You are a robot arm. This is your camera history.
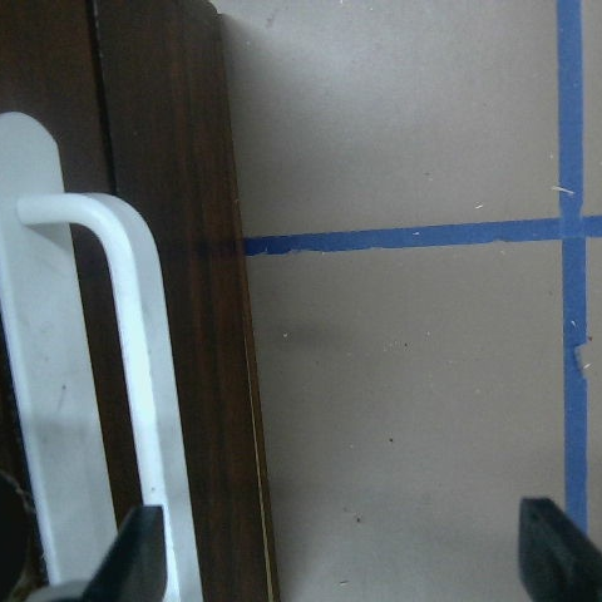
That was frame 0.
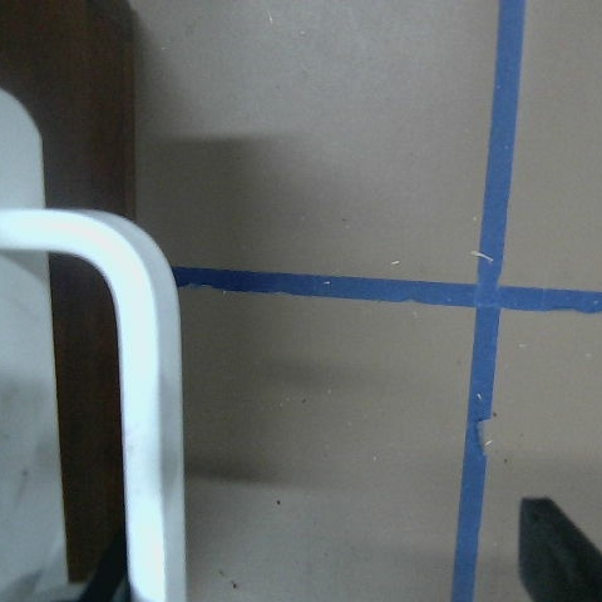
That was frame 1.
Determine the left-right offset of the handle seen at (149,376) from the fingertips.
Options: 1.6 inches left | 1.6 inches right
1.6 inches left
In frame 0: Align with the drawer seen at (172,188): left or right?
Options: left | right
left
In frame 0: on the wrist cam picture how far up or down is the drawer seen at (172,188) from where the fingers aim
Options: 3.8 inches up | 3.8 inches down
3.8 inches up
